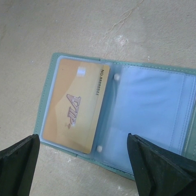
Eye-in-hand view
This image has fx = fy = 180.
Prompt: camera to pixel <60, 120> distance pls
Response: Pixel <60, 120> sits about 177 mm away.

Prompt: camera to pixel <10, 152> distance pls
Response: Pixel <10, 152> sits about 104 mm away.

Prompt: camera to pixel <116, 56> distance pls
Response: Pixel <116, 56> sits about 182 mm away.

